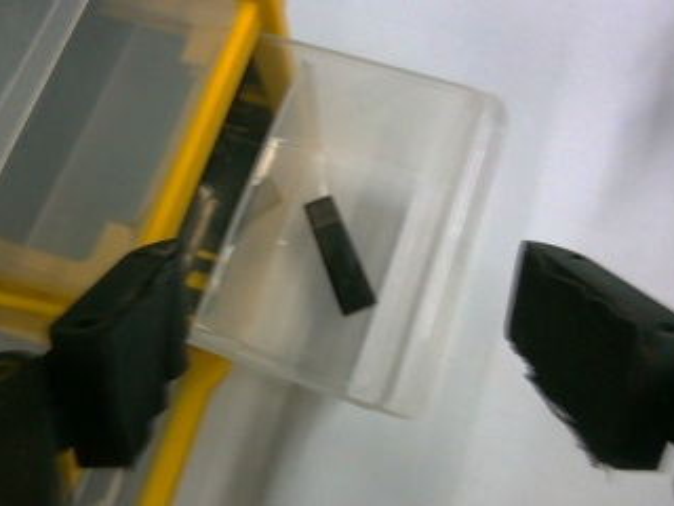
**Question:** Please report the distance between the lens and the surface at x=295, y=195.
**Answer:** 26.6 centimetres

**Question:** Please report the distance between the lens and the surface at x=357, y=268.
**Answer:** 22.3 centimetres

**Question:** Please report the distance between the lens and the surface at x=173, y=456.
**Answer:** 21.2 centimetres

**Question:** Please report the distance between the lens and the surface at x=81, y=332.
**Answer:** 6.2 centimetres

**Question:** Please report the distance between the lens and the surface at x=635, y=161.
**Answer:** 26.6 centimetres

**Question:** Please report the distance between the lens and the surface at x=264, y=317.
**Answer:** 25.1 centimetres

